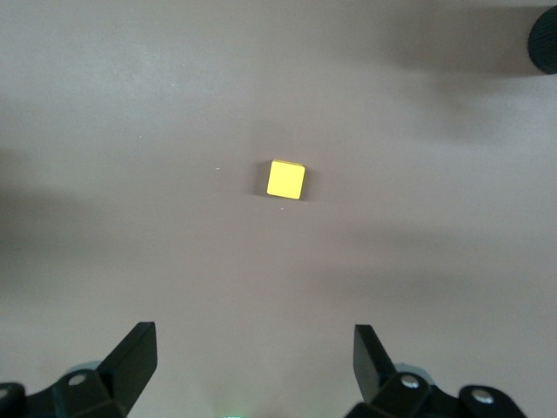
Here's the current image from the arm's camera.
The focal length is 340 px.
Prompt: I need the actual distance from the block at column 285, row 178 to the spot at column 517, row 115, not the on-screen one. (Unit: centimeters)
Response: 38.4

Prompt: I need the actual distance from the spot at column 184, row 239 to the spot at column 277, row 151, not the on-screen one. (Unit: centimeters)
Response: 21.5

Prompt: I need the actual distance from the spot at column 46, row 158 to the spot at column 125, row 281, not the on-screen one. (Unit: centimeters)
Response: 23.9

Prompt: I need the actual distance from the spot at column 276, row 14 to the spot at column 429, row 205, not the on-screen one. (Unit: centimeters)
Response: 38.5

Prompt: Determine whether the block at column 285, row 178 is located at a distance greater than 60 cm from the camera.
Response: Nope

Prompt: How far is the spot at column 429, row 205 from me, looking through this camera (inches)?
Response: 22.0

